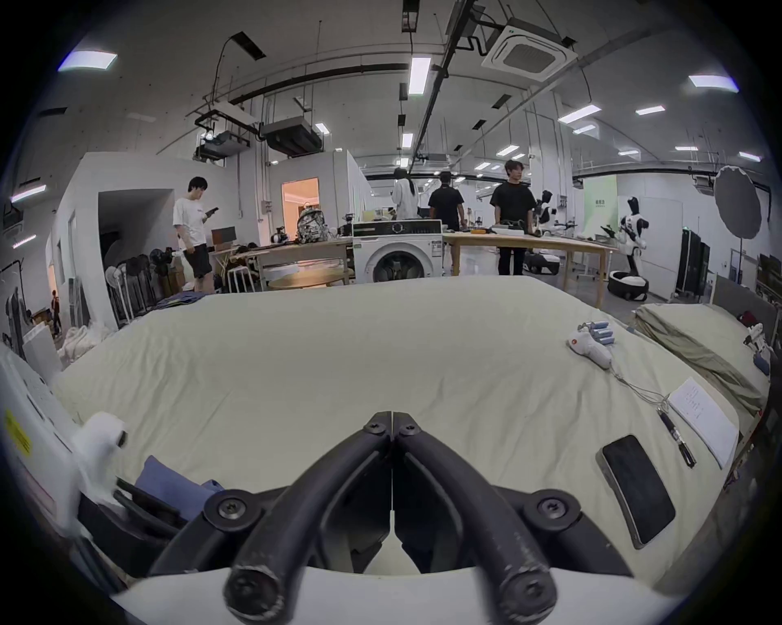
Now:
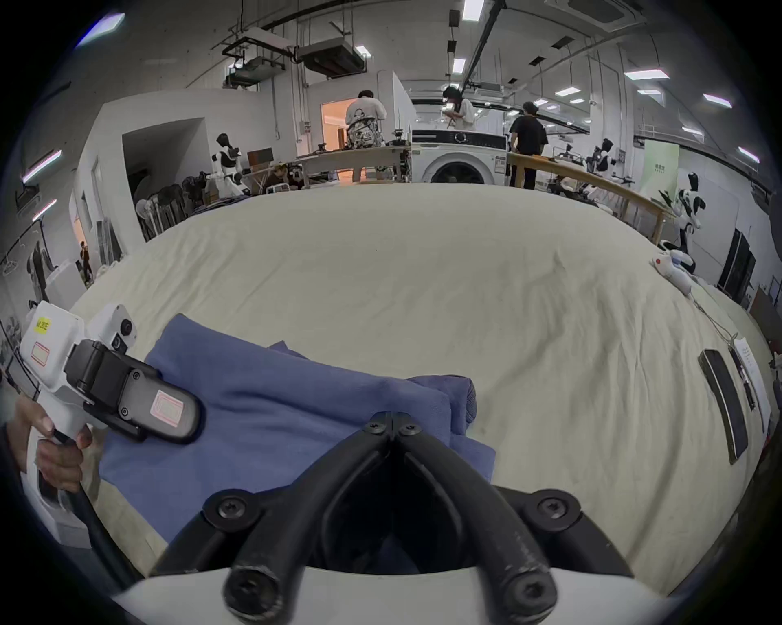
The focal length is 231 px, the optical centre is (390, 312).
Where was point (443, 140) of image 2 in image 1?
[382, 232]
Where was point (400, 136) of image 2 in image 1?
[350, 220]
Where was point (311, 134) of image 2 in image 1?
[272, 214]
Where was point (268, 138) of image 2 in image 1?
[231, 215]
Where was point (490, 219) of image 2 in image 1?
[397, 341]
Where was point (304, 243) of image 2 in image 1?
[238, 382]
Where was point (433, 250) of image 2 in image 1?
[330, 394]
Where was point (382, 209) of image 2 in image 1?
[306, 337]
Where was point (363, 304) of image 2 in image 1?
[270, 452]
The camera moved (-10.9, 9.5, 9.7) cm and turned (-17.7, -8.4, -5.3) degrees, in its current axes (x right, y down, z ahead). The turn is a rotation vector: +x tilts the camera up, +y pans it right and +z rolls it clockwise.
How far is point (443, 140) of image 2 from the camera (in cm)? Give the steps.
In image 1: (382, 232)
Lens distortion: too large to triangulate
Depth by eye ≈ 110.2 cm
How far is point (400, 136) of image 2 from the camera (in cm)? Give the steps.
In image 1: (350, 220)
Lens distortion: too large to triangulate
Depth by eye ≈ 229.2 cm
